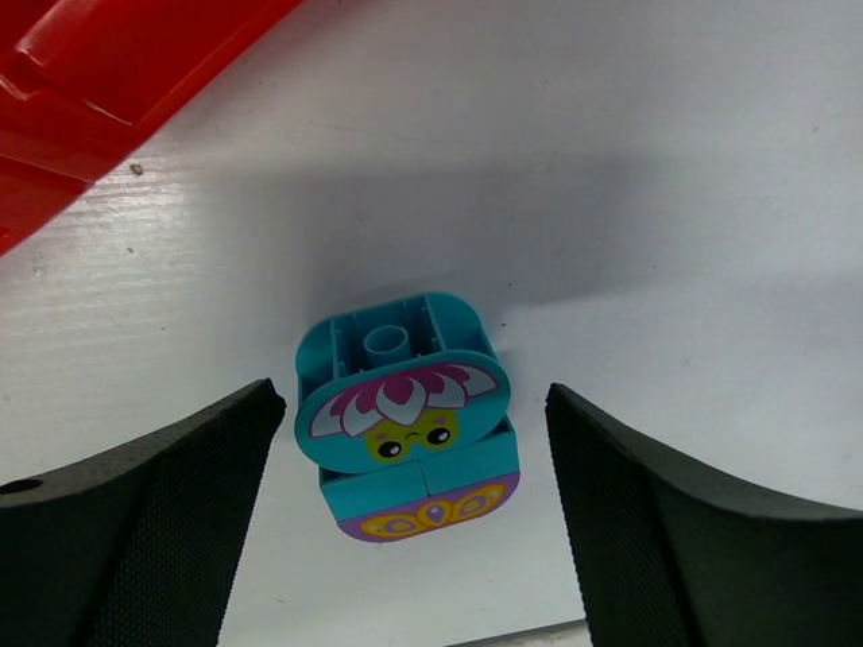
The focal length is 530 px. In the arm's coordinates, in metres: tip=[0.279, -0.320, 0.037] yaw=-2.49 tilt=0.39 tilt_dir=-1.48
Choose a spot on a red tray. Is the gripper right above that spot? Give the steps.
Red tray: pixel (80, 81)
Where the gripper would land: (408, 389)
Offset right in the picture ≈ -0.053 m
Offset up in the picture ≈ 0.083 m
Picture right, in the arm's axes = (cos(yaw), sin(yaw)) = (cos(-2.49), sin(-2.49)) = (-0.795, -0.606)
Picture up, in the arm's axes = (-sin(yaw), cos(yaw)) = (0.606, -0.795)
Move = offset right × picture right + offset up × picture up = -0.053 × (-0.795, -0.606) + 0.083 × (0.606, -0.795) = (0.092, -0.034) m
Target = tip + move = (0.279, -0.320) + (0.092, -0.034) = (0.371, -0.354) m
Distance to move = √(0.092² + (-0.034)²) = 0.098 m
Lined up (within 0.02 m)? 0.098 ≥ 0.02, so no
